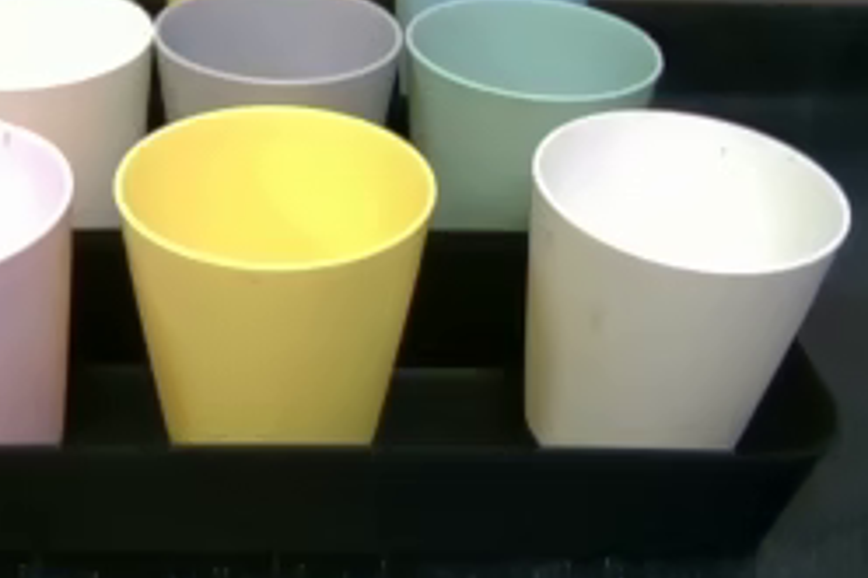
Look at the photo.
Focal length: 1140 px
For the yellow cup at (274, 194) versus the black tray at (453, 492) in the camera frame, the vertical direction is up.
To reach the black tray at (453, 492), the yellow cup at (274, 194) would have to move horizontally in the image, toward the right.
